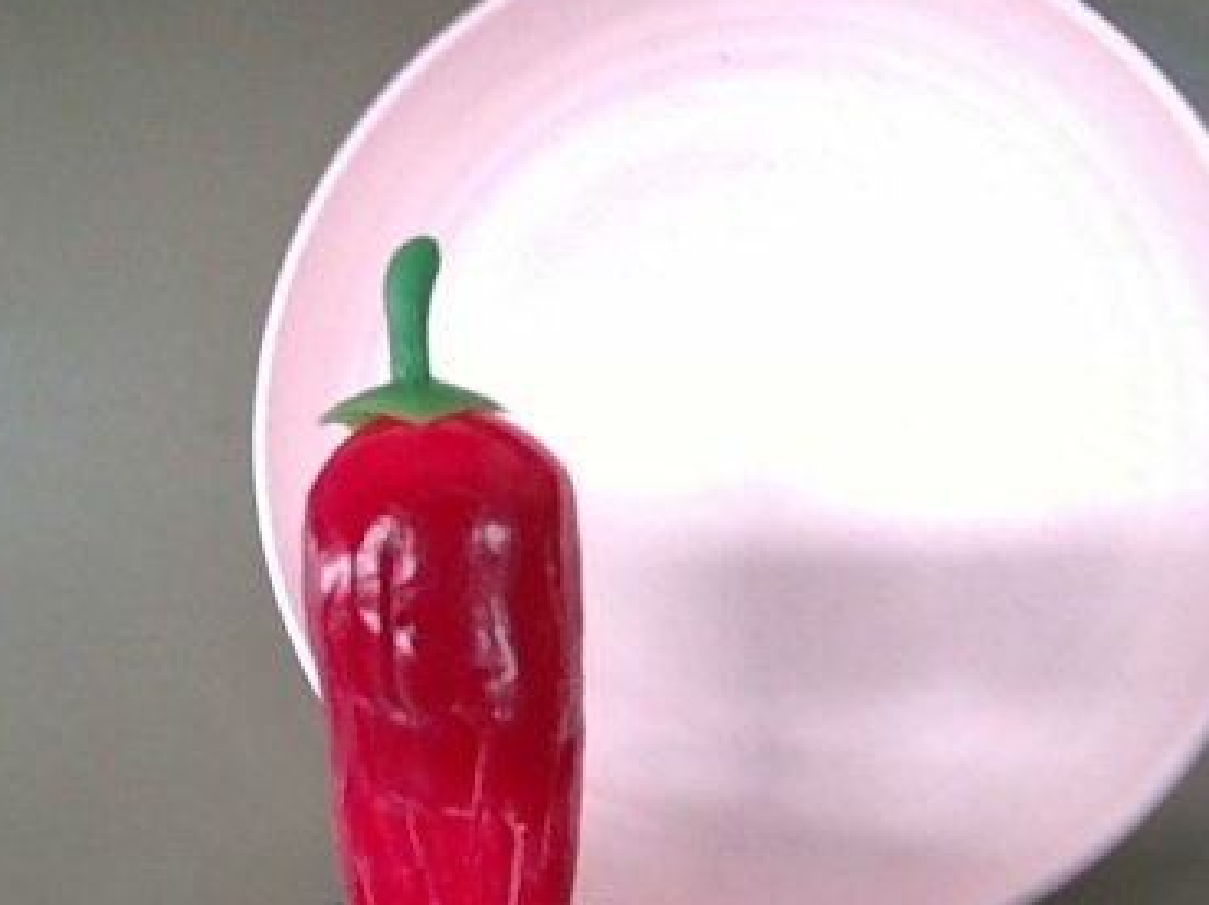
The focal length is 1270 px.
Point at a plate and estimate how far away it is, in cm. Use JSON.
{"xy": [873, 290], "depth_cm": 24.6}
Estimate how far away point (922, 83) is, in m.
0.238
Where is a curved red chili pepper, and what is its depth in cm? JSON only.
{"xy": [443, 519], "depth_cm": 11.9}
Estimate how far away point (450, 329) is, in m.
0.274
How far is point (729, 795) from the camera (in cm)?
25.6
